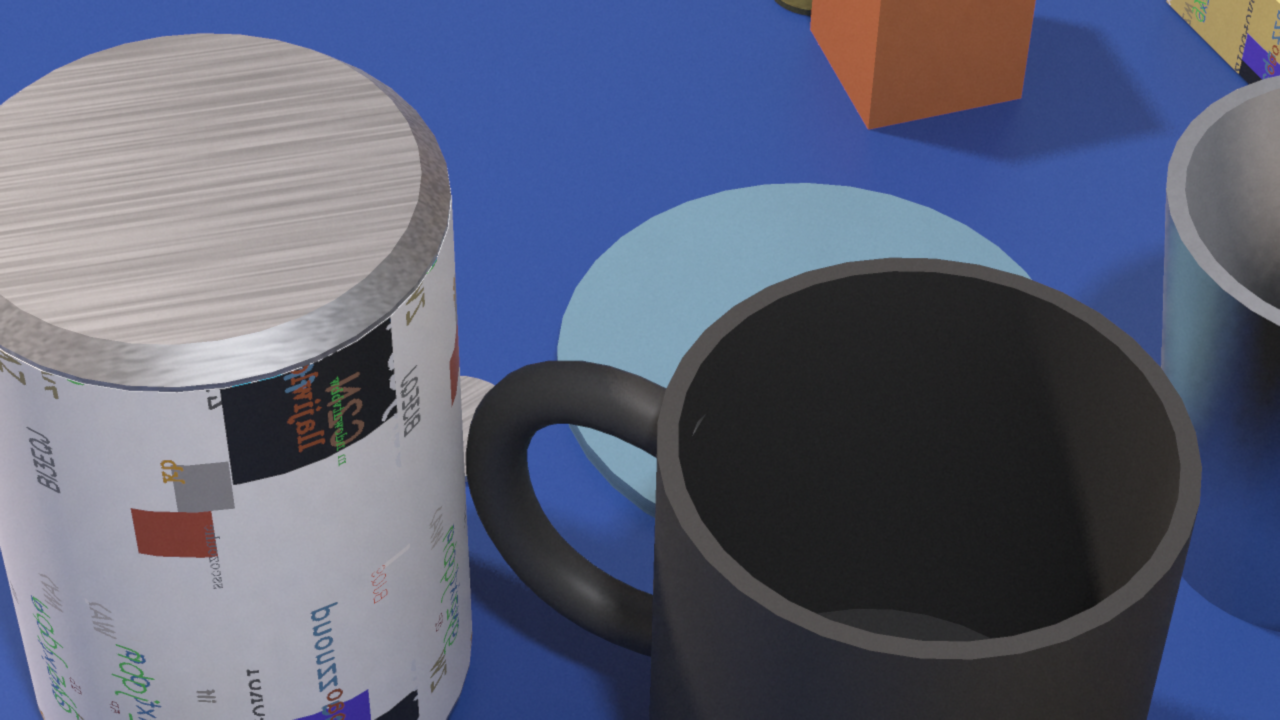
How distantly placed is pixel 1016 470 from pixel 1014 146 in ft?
0.46

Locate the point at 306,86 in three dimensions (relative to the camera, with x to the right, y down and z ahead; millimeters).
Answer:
(-49, -40, 401)

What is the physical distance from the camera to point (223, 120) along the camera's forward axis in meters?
0.40

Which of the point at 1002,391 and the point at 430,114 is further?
the point at 430,114

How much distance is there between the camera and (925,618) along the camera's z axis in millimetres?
468

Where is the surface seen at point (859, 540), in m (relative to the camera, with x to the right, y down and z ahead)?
(0.037, 0.030, 0.456)

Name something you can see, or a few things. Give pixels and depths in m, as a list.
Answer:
- can (230,389): 0.365 m

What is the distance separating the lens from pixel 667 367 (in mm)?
509

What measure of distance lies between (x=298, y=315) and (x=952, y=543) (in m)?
0.14

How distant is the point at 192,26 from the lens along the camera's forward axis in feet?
1.92

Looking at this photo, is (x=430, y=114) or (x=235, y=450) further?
(x=430, y=114)

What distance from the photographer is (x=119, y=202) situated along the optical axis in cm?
38.3

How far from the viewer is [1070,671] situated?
0.37 m

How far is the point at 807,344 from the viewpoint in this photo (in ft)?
1.37

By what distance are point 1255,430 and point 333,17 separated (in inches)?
9.46

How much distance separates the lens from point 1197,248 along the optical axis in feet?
1.39

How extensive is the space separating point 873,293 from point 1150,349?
0.404ft

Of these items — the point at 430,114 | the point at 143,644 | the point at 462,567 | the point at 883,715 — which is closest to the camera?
the point at 883,715
